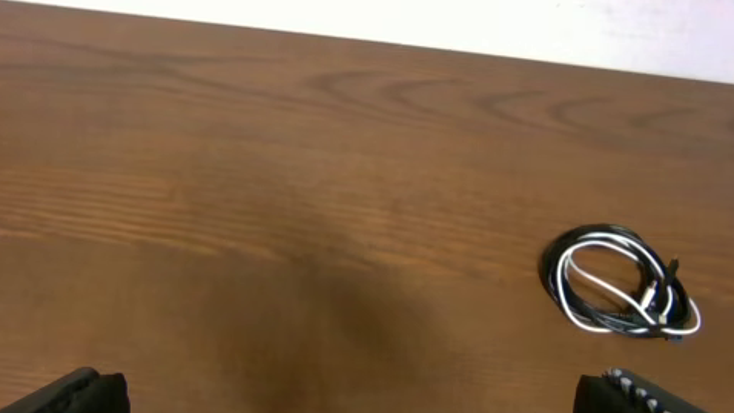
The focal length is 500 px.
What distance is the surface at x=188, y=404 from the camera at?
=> 363 mm
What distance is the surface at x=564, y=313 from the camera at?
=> 446 mm
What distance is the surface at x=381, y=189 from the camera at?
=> 511 mm
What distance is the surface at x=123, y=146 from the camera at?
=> 508 mm
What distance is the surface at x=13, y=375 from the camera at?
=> 360 mm
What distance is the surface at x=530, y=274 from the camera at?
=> 469 mm
